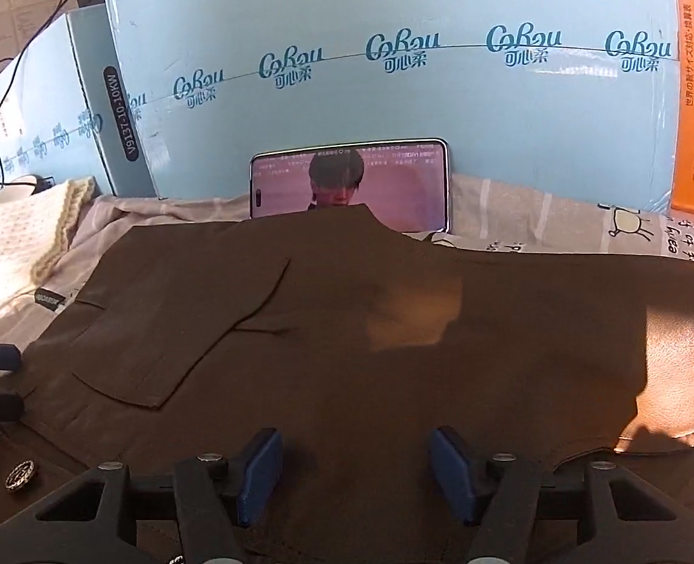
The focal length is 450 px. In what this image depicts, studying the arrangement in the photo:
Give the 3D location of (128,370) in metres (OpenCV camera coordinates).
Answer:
(-0.118, 0.045, 0.220)

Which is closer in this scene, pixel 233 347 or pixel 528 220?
pixel 233 347

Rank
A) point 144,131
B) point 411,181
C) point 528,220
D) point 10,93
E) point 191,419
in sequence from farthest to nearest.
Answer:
1. point 10,93
2. point 144,131
3. point 411,181
4. point 528,220
5. point 191,419

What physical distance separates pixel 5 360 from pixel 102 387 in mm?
101

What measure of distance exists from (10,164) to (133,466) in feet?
2.313

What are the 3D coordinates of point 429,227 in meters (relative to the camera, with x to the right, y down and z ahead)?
(0.060, -0.040, 0.329)

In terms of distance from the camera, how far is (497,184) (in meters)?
0.318

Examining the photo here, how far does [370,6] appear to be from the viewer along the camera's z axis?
0.952 feet

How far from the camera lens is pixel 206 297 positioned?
0.261 metres

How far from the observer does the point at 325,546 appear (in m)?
0.114

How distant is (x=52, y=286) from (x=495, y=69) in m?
0.425

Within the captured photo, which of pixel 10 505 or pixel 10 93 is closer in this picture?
pixel 10 505

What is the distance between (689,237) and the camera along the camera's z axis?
0.883 ft

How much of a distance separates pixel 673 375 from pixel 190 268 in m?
0.284

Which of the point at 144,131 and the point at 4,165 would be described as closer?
the point at 144,131

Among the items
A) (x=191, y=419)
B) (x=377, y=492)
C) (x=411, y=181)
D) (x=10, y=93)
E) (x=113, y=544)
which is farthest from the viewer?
(x=10, y=93)

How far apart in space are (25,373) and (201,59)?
0.281 m

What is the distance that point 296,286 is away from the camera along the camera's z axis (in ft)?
0.824

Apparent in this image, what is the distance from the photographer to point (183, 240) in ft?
1.086

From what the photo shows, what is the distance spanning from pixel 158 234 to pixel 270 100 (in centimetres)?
14.1

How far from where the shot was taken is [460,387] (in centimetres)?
17.1

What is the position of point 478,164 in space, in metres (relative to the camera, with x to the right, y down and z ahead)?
(0.100, -0.092, 0.330)

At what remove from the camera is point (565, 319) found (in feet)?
0.604
